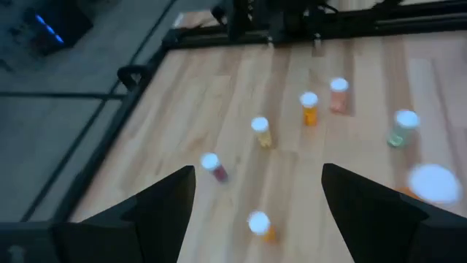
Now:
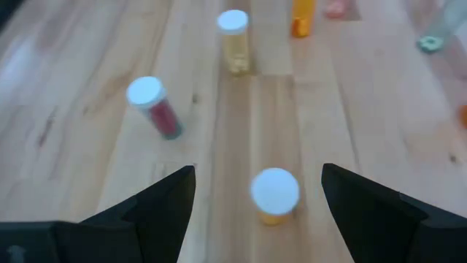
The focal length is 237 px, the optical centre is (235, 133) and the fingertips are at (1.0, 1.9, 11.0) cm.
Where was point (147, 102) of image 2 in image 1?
[210, 168]
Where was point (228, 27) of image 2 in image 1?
[257, 129]
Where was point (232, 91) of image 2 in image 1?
[259, 157]
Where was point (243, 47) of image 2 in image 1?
[268, 135]
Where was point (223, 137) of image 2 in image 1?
[249, 185]
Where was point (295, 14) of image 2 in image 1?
[306, 111]
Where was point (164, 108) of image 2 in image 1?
[219, 169]
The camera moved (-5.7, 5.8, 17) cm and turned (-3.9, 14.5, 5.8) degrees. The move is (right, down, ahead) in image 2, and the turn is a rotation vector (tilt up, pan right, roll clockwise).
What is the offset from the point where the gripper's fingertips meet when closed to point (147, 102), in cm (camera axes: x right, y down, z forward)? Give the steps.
Same point in image 1: (210, 168)
Lens distortion: small
With the camera's turn undone = (210, 168) rotated by (3.9, -14.5, -5.8) degrees = (150, 159)
Shift in y = 159 - 102 = 57 px
Pixels from centre = 159 - 133 = 26 px
Depth = (focal length * move down - pixels from centre * move ahead) / shift = (237 * 5.8 - 26 * 17) / 57 = (1374.6 - 442) / 57 = 932.6 / 57 = 16.4 cm
Right of the camera = (x - centre x) * depth / focal length = (147 - 235) * 16.4 / 237 = -6.1 cm
Down from the camera = (y - centre y) * depth / focal length = (102 - 133) * 16.4 / 237 = -2.1 cm
From the fingertips = (right, down, depth) - fingertips = (-6.1, -2.1, 16.4) - (1.0, 1.9, 11.0) = (-7.1, -4.0, 5.4) cm
Between the fingers? no
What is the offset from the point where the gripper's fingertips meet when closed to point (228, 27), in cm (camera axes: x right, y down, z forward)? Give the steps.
Same point in image 1: (257, 129)
Lens distortion: small
With the camera's turn undone = (257, 129) rotated by (3.9, -14.5, -5.8) degrees = (195, 113)
Shift in y = 113 - 27 = 86 px
Pixels from centre = 113 - 133 = -20 px
Depth = (focal length * move down - pixels from centre * move ahead) / shift = (237 * 5.8 - (-20) * 17) / 86 = (1374.6 - (-340)) / 86 = 1714.6 / 86 = 19.9 cm
Right of the camera = (x - centre x) * depth / focal length = (228 - 235) * 19.9 / 237 = -0.6 cm
Down from the camera = (y - centre y) * depth / focal length = (27 - 133) * 19.9 / 237 = -8.9 cm
From the fingertips = (right, down, depth) - fingertips = (-0.6, -8.9, 19.9) - (1.0, 1.9, 11.0) = (-1.6, -10.8, 8.9) cm
Between the fingers? no
